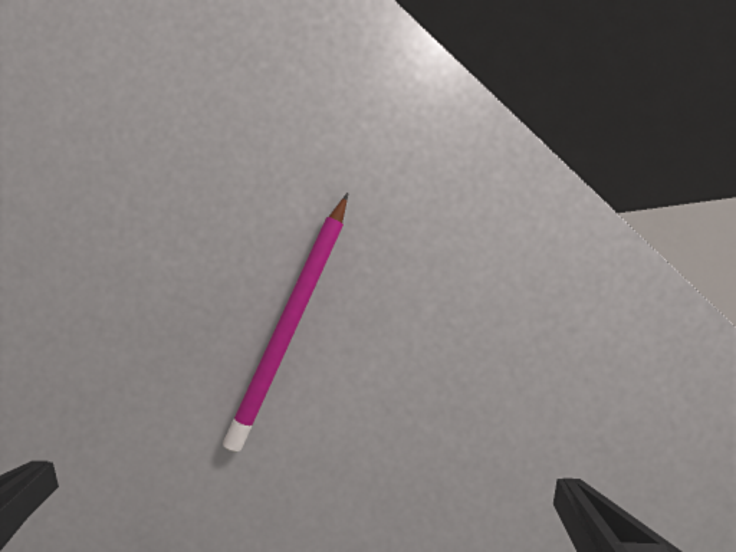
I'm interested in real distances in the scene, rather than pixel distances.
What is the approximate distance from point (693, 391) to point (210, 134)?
36.7 cm

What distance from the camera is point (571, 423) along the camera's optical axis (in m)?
0.274

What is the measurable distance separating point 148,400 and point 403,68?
22.5 centimetres

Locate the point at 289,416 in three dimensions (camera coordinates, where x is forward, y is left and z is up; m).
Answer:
(0.225, 0.043, -0.077)

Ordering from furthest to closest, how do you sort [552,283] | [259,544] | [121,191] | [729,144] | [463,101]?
[729,144] > [552,283] > [463,101] > [259,544] > [121,191]

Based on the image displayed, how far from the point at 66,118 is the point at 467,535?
31.8cm

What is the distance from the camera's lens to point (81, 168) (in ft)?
0.640

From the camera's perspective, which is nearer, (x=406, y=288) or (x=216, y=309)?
(x=216, y=309)

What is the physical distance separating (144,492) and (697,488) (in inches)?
14.75

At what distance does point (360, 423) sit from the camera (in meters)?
0.235

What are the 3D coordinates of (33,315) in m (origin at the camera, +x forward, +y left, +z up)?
(0.192, 0.156, -0.018)

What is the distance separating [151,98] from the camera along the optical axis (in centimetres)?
20.2

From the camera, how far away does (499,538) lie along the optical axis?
262 mm

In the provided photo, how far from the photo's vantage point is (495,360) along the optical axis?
25.7 centimetres

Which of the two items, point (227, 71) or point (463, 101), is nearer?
point (227, 71)

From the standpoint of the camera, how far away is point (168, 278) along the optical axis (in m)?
0.206

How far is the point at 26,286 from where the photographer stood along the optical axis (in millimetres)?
191
